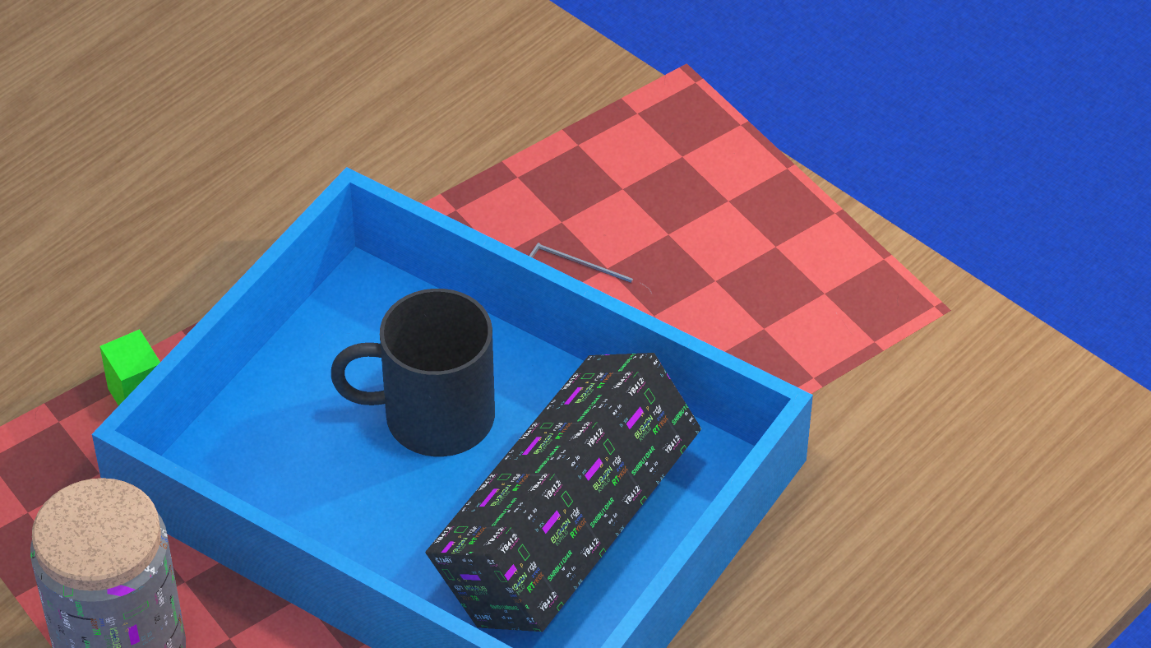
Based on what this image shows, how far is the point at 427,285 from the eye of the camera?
2.188 m

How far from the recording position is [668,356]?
2076 mm

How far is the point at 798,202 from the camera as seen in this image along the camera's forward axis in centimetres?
224.6

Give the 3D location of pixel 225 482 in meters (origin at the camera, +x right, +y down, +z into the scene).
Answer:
(-0.249, 0.112, 2.069)

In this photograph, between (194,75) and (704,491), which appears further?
(194,75)

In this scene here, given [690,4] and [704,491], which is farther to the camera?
[690,4]

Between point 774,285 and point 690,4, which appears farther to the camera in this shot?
point 690,4

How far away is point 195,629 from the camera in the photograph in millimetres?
1991

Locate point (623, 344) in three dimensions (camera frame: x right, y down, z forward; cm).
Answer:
(3.5, 1.5, 209.7)

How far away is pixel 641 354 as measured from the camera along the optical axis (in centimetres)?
202.9

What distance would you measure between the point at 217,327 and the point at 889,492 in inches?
19.38

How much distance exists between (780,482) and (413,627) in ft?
0.968

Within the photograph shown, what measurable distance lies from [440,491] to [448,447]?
0.033 metres

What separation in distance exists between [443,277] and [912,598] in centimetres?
43.2

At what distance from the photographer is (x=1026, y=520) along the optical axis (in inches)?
80.77

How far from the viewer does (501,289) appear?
214.0 centimetres

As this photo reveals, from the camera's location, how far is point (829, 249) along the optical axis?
221.5 cm

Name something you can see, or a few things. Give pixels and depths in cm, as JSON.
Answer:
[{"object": "jar", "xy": [105, 569], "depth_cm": 184.7}, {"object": "mug", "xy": [427, 397], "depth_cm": 203.2}]
